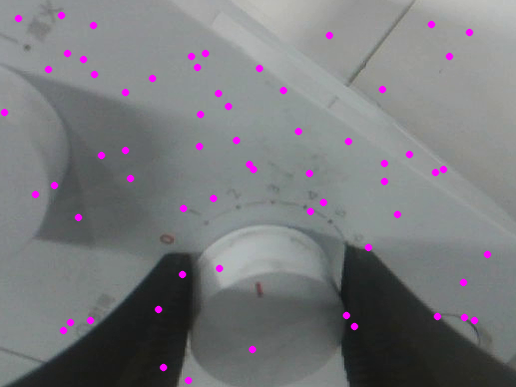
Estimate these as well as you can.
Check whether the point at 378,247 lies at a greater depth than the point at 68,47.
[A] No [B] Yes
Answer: B
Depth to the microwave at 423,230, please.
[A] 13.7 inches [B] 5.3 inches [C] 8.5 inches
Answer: B
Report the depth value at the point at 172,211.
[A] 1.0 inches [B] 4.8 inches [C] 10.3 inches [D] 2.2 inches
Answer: B
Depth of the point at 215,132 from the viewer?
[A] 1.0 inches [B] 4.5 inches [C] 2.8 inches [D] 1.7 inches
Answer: B
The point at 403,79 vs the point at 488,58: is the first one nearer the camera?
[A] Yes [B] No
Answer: B
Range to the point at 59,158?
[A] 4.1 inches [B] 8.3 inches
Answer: A
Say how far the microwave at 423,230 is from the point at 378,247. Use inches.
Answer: 0.4 inches
